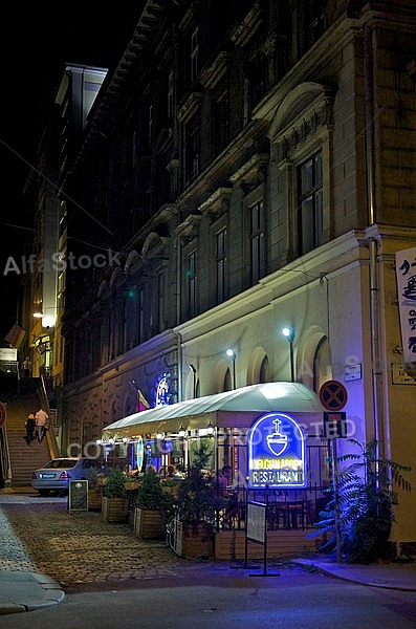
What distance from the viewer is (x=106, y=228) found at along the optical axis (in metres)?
43.1

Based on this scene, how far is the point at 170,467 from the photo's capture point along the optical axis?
24875 mm

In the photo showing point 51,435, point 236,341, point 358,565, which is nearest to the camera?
point 358,565

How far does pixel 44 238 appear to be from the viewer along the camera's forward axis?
66875 mm

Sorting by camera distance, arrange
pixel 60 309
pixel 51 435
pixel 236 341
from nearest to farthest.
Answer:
1. pixel 236 341
2. pixel 51 435
3. pixel 60 309

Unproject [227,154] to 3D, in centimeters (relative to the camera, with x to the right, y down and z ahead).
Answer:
(60, -480, 2544)

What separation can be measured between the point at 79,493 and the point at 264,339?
7.69m

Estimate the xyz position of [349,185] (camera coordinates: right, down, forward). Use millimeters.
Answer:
(2970, -2717, 17781)

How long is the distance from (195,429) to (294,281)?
422 cm

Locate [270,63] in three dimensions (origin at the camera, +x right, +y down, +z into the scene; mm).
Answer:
(1676, -6691, 22578)

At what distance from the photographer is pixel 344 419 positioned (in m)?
15.3

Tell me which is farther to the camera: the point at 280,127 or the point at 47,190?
the point at 47,190

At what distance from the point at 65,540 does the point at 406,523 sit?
7.43 meters

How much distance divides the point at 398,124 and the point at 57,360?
45.9 m

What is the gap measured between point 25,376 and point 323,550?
150 feet

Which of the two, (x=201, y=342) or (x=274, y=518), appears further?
(x=201, y=342)

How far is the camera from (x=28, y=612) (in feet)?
36.2

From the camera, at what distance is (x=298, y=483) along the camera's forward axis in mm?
17719

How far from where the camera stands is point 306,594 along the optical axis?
12125 mm

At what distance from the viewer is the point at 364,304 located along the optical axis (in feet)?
55.3

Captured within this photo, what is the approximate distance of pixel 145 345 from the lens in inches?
1329

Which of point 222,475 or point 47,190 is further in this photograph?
point 47,190

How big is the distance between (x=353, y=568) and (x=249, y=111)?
47.1 ft
